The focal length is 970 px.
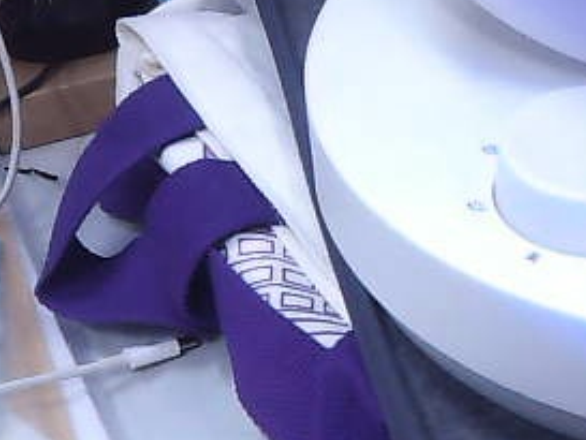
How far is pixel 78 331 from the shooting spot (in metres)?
0.352

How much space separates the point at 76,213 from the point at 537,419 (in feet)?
0.657

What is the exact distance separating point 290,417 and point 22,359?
0.377 feet

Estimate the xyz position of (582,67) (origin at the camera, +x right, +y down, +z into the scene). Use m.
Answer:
(0.066, -0.034, 0.223)

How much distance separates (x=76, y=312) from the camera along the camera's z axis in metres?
0.346

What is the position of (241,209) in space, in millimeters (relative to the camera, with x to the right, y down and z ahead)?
(-16, -3, 305)

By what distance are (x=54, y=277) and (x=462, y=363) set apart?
19.4 centimetres

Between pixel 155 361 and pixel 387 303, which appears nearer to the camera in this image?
pixel 387 303

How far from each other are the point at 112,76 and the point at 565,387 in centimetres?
34.9

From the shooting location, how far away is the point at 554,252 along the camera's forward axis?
0.186 metres

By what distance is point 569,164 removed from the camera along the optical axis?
19.1 cm

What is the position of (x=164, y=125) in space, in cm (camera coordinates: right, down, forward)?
(-4.4, -3.2, 34.3)

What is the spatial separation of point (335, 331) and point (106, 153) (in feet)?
0.413

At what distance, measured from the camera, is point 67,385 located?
1.064 feet

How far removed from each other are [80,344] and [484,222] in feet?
0.633

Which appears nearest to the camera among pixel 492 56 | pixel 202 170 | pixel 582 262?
pixel 582 262

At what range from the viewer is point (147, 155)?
13.39 inches

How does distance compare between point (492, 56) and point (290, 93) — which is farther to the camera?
point (290, 93)

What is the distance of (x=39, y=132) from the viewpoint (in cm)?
49.0

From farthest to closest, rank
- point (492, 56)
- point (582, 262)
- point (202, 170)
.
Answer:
point (202, 170) → point (492, 56) → point (582, 262)

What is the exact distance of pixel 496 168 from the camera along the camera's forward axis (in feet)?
0.663

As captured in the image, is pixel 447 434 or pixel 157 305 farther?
pixel 157 305

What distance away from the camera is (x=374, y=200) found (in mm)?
210
